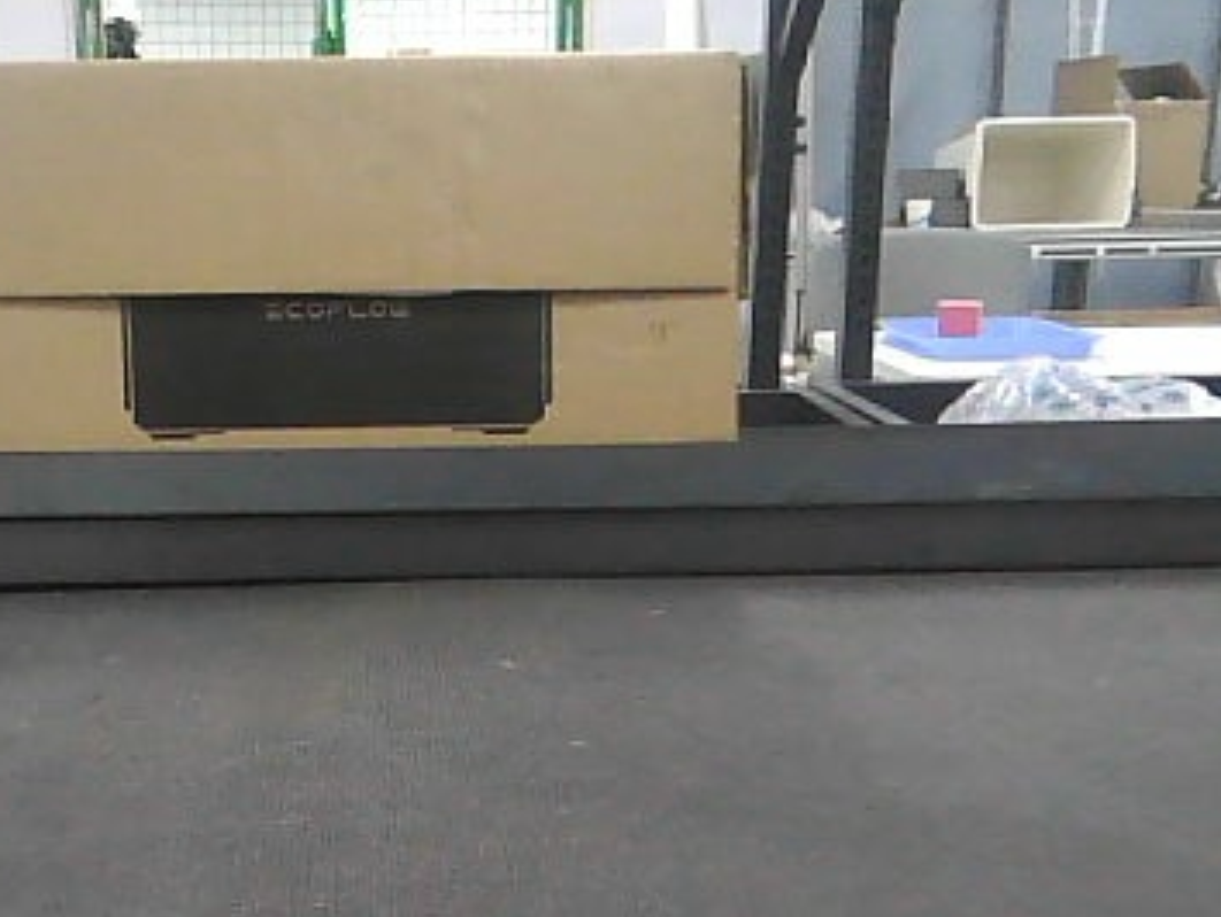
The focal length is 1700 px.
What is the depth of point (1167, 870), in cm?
57.2
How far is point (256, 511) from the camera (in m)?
0.937
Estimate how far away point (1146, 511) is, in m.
0.944
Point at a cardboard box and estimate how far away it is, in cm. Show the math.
Pixel: (446, 249)
Edges: (327, 59), (331, 442)
Span in pixels = √((331 − 327)² + (442 − 59)²) = 383 px
Actual span ≈ 20.5 cm
Distance from the camera = focal length × actual span / span in pixels = 1700 × 20.5 / 383 = 91.0 cm
